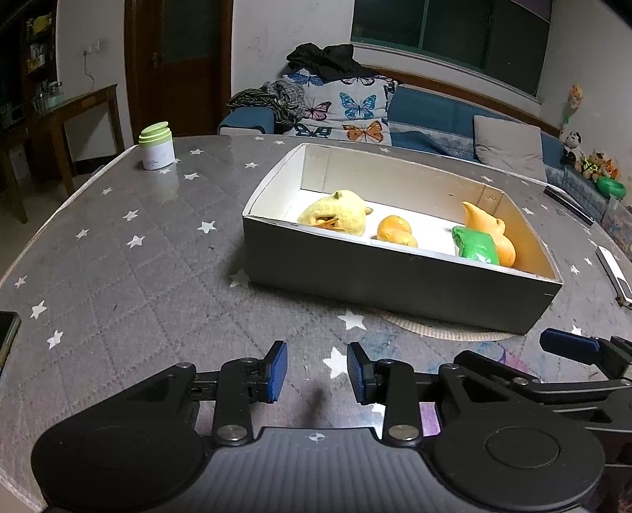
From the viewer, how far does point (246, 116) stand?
1182 millimetres

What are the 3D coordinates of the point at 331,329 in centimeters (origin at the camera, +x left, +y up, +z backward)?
(-1.1, -4.2, -23.2)

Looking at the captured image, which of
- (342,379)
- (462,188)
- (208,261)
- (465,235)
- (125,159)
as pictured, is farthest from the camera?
(125,159)

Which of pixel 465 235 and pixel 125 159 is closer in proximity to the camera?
pixel 465 235

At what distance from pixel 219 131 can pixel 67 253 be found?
1.065 m

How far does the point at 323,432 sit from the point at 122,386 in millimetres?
191

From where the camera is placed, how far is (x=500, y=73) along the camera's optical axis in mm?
1916

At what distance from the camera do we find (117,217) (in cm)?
32.5

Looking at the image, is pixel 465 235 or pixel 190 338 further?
pixel 465 235

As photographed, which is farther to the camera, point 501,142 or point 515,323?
point 501,142

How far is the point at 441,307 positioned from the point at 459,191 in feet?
0.640

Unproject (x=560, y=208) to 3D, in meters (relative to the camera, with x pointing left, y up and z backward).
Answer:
(-0.580, 0.166, -0.511)

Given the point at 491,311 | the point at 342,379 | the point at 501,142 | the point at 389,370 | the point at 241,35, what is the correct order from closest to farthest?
the point at 389,370
the point at 342,379
the point at 491,311
the point at 241,35
the point at 501,142

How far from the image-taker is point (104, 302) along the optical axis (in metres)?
0.226

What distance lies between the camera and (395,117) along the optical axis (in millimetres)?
1648

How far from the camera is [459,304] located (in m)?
0.224

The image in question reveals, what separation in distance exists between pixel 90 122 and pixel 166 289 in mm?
2614

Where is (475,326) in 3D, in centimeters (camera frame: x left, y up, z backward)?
(-14.7, -4.6, -24.3)

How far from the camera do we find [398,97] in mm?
1570

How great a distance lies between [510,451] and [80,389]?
26.2 centimetres

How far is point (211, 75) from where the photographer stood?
66.55 inches

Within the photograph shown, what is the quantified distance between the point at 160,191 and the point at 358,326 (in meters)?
0.347

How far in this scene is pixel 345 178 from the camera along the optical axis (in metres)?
0.364
